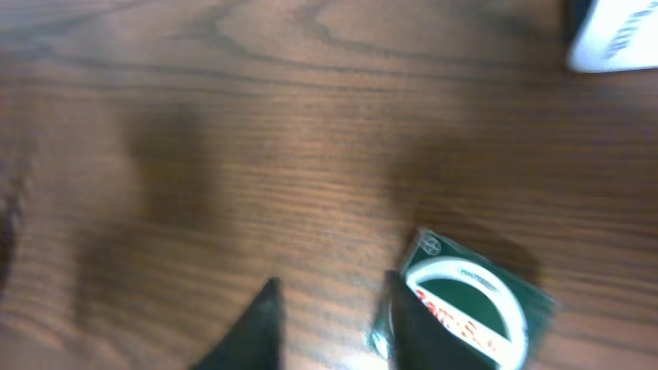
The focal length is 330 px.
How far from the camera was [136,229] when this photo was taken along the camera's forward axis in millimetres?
242

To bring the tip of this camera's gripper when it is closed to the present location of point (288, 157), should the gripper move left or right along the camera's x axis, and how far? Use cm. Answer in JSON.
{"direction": "left", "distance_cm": 2.4}

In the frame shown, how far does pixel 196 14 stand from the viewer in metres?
0.273

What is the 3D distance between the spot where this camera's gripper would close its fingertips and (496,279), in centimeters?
9.0

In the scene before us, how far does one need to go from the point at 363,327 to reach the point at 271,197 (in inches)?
3.76

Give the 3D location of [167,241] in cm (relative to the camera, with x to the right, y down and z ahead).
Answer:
(-11.1, 4.0, 23.3)

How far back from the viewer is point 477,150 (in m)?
0.187

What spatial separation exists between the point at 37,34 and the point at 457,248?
43.0 centimetres

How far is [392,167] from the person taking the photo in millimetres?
199

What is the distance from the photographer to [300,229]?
0.678 ft

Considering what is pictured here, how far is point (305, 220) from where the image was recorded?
20.7 cm

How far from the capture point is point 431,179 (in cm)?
19.1

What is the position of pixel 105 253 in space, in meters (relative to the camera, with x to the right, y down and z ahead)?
(-0.164, 0.052, 0.246)

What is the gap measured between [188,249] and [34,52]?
0.278 meters

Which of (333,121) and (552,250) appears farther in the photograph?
(333,121)

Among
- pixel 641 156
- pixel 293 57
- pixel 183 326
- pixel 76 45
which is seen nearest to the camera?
pixel 641 156

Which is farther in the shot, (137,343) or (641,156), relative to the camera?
(137,343)

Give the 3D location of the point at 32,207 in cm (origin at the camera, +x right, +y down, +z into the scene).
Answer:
(-24.8, 2.0, 27.9)

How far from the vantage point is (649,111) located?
0.167 metres

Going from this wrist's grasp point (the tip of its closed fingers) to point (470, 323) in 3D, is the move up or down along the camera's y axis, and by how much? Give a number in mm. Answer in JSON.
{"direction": "down", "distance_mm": 25}

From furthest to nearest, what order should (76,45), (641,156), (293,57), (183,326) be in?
1. (76,45)
2. (293,57)
3. (183,326)
4. (641,156)

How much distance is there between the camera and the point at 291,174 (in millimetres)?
216

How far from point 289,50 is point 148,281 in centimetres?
19.0

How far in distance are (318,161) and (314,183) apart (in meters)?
0.014

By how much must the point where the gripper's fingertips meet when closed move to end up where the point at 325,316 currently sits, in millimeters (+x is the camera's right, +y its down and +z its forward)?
(0, 41, 96)

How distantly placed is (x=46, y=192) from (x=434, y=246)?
31.1cm

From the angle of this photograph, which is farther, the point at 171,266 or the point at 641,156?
the point at 171,266
